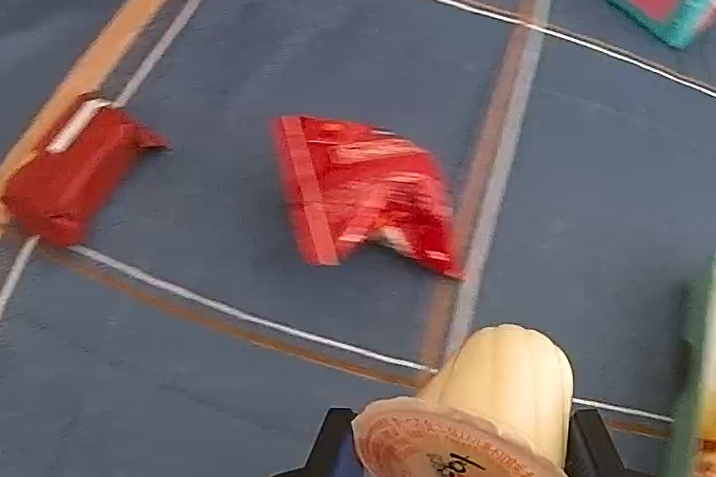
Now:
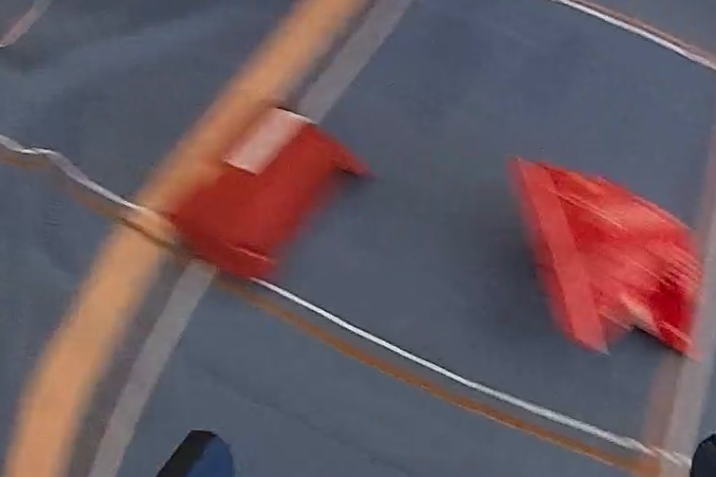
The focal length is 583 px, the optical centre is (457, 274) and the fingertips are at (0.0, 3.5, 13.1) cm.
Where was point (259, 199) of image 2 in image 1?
[66, 175]
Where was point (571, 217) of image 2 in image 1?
[316, 157]
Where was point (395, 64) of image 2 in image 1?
[194, 49]
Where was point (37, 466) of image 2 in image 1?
out of view
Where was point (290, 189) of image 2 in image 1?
[92, 164]
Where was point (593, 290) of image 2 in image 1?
[331, 217]
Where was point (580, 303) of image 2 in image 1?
[320, 230]
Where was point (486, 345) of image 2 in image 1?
[265, 284]
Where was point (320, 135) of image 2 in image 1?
[123, 117]
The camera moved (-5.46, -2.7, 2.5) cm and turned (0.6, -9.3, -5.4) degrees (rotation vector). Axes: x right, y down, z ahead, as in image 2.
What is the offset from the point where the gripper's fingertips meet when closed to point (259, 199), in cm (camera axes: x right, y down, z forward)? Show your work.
In image 1: (66, 175)
Lens distortion: too large to triangulate
Depth by eye: about 21.5 cm
Right of the camera: about -7.7 cm
Down from the camera: about -2.9 cm
From the fingertips = (right, down, depth) - fingertips = (-7.7, -2.9, 21.5) - (0.0, 3.5, 13.1) = (-7.7, -6.4, 8.4) cm
Between the fingers? no
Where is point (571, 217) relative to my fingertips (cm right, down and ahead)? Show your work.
In image 1: (316, 157)
Lens distortion: small
With the camera's turn undone = (316, 157) rotated by (-0.6, 9.3, 5.4) degrees = (424, 158)
Parallax in x = 424 - 571 = -147 px
Pixels from centre = 424 - 457 = -33 px
Depth = (focal length * move right - pixels from centre * move ahead) / parallax = (583 * (-5.46) - (-33) * 2.5) / (-147) = (-3183.18 - (-82.5)) / (-147) = -3100.68 / (-147) = 21.1 cm
Right of the camera = (x - centre x) * depth / focal length = (571 - 457) * 21.1 / 583 = 4.1 cm
Down from the camera = (y - centre y) * depth / focal length = (217 - 274) * 21.1 / 583 = -2.1 cm
From the fingertips = (right, down, depth) - fingertips = (4.1, -2.1, 21.1) - (0.0, 3.5, 13.1) = (4.1, -5.6, 8.0) cm
Between the fingers? no
